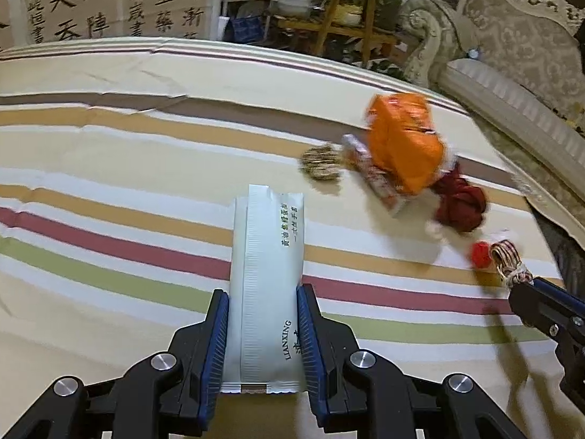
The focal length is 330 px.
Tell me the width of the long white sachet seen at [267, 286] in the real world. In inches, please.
1.0 in
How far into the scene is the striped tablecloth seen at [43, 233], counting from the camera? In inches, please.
The striped tablecloth seen at [43, 233] sits about 6.2 in away.
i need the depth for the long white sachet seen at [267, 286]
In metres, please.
Roughly 0.119 m.
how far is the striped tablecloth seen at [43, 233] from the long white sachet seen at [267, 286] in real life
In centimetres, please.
They're about 13.4 cm apart.
